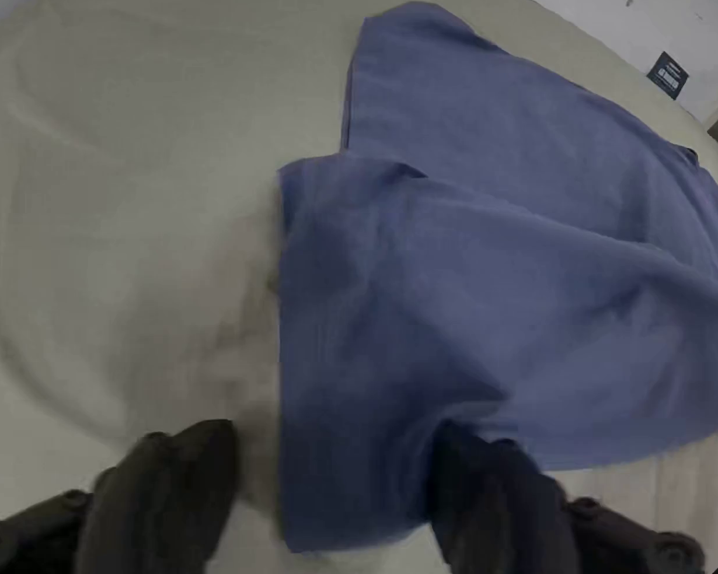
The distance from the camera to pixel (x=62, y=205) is 11.7 cm.
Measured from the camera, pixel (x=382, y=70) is 19.5 cm away.
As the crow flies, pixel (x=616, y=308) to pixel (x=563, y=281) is 5.5 cm.
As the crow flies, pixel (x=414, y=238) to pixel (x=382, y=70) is 12.7 cm.
